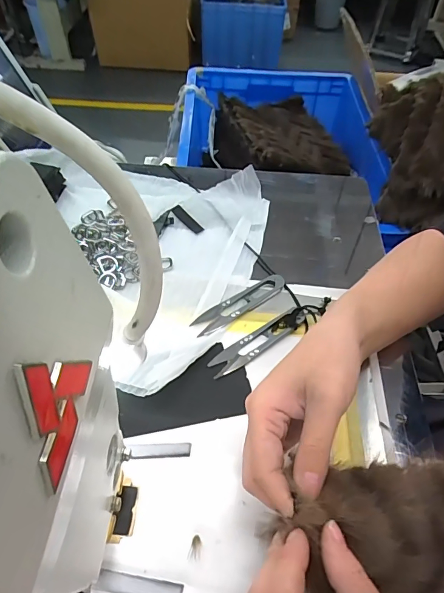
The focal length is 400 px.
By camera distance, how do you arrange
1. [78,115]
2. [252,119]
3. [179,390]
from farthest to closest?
[78,115], [252,119], [179,390]

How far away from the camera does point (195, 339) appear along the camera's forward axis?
358mm

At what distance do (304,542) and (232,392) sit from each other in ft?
0.482

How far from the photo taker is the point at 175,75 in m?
2.608

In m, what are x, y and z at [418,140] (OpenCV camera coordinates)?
(0.271, -0.214, 0.550)

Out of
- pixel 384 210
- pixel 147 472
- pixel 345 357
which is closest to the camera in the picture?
pixel 345 357

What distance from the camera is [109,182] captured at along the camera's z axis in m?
0.127

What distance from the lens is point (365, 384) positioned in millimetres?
341

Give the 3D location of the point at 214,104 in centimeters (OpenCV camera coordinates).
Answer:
(-1.5, -40.7, 86.8)

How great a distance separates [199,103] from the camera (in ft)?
2.718

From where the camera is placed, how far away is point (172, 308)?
1.230ft

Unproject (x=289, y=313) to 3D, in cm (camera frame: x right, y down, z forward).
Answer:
(6.3, 1.6, 37.1)

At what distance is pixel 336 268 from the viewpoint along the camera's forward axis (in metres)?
0.424

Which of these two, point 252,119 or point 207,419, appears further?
point 252,119

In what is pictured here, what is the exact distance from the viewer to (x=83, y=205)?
46.1 centimetres

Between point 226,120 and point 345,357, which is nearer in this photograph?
point 345,357

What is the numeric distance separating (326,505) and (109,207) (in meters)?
0.387

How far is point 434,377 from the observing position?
3.541 feet

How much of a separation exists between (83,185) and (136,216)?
390 millimetres

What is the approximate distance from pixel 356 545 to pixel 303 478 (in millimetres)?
40

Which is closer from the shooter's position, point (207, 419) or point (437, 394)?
point (207, 419)

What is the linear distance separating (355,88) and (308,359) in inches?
32.56

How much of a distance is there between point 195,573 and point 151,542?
34mm
